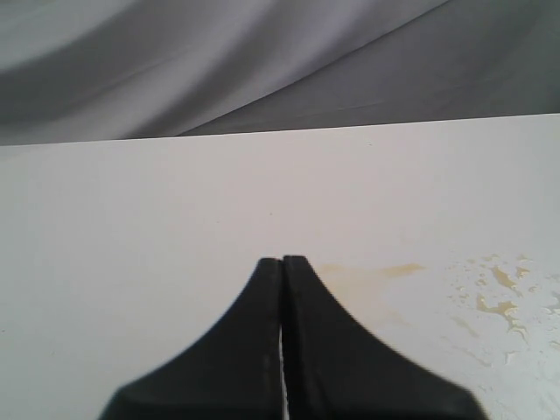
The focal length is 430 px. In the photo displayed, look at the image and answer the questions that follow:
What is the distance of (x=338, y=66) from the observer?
110.9 centimetres

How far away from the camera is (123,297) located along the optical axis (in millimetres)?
396

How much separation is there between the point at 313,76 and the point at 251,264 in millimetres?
805

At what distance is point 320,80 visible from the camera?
1.129m

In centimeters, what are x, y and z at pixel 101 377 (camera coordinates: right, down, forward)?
(-13.3, 14.0, 32.7)

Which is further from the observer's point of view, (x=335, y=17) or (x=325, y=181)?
(x=335, y=17)

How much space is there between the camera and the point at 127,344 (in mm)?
351

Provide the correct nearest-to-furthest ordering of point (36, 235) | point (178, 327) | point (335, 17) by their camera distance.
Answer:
point (178, 327)
point (36, 235)
point (335, 17)

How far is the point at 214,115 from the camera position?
3.847 ft

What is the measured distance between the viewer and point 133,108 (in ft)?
3.634

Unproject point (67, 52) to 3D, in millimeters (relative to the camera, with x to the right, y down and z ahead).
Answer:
(-491, -321, 1014)

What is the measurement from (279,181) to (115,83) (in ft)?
2.329

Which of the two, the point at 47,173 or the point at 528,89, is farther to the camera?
the point at 528,89

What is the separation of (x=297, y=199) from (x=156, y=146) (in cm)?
28.4

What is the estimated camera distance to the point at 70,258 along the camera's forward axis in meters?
0.454

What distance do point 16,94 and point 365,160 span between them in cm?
91.5

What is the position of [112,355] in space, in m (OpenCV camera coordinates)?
(-0.131, 0.130, 0.343)

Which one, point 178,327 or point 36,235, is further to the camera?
point 36,235

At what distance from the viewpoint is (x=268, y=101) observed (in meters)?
1.163

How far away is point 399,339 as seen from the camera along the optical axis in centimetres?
33.2

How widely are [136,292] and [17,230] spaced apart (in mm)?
210

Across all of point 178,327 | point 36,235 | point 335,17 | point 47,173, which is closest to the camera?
point 178,327

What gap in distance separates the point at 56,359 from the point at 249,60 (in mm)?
887
